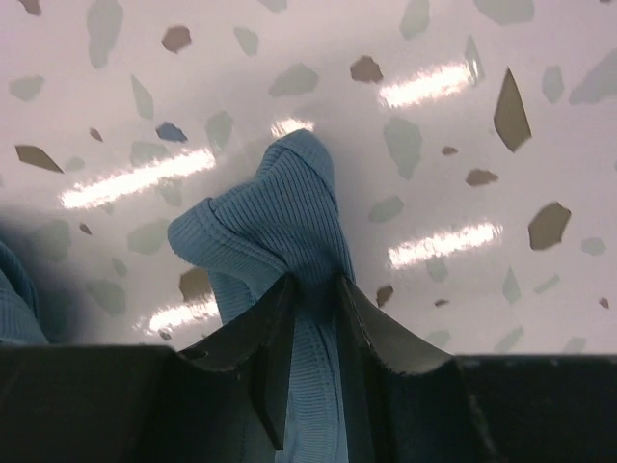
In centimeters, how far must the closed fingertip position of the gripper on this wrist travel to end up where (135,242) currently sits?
7.4

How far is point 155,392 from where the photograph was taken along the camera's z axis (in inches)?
1.24

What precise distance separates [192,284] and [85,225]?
48 millimetres

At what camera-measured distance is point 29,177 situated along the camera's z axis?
0.15 m

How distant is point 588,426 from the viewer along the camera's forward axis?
30 millimetres

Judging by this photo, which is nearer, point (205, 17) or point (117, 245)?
point (205, 17)

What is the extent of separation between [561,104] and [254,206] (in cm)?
11.2

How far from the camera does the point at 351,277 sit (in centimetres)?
14.5

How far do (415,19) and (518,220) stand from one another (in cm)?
8.1

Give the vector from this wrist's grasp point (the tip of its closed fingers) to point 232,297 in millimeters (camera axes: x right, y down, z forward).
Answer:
(-32, 6, 2)

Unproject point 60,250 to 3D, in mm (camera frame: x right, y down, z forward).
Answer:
(-106, 5, 155)

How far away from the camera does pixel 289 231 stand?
0.13 metres

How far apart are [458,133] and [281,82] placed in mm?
65

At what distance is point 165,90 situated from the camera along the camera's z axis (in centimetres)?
13.5

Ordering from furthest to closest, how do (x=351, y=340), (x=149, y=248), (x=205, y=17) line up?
1. (x=149, y=248)
2. (x=205, y=17)
3. (x=351, y=340)

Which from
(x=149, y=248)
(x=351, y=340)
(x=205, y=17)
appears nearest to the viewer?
(x=351, y=340)

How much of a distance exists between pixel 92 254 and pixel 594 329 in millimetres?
210

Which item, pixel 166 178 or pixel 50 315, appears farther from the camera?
pixel 50 315

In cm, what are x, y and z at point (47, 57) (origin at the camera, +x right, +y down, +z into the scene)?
(-9.5, -6.4, 13.3)

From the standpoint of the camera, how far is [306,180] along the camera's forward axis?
128mm

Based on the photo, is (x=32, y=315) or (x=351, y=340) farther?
(x=32, y=315)

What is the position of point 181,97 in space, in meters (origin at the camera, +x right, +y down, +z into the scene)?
(-0.048, -0.050, 0.135)

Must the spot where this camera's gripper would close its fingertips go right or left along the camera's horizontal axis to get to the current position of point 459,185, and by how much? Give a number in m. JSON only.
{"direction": "right", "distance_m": 0.055}

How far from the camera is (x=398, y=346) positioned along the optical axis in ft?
0.26

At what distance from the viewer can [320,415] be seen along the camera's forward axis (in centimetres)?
15.9

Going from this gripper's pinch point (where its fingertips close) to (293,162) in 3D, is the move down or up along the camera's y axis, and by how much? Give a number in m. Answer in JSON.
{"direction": "up", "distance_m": 0.043}

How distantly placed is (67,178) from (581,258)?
20.3 cm
